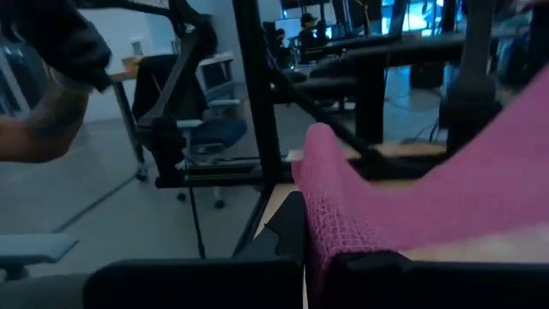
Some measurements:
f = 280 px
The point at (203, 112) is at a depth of 7.8 ft.
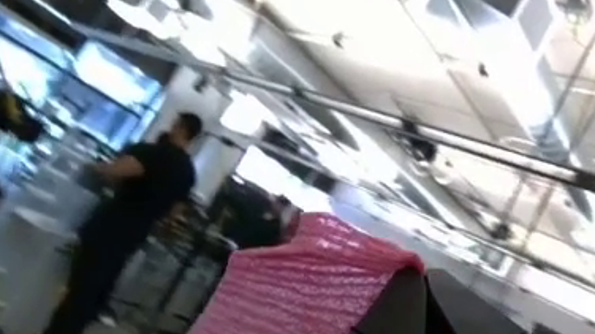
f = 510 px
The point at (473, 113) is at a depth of 13.6 ft.
